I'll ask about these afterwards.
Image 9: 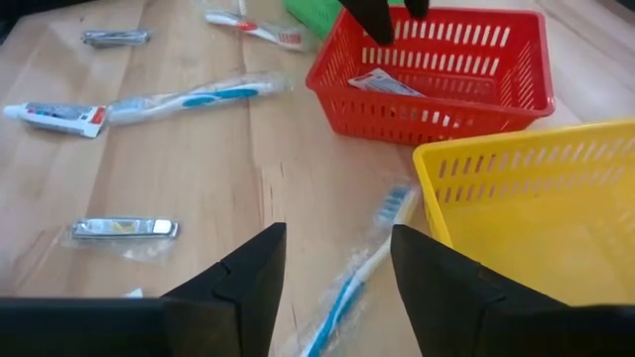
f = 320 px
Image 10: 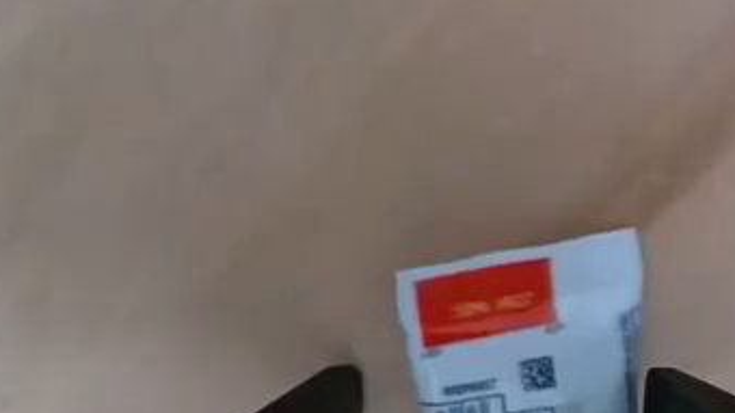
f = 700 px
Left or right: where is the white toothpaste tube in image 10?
right
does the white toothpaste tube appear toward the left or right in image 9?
left
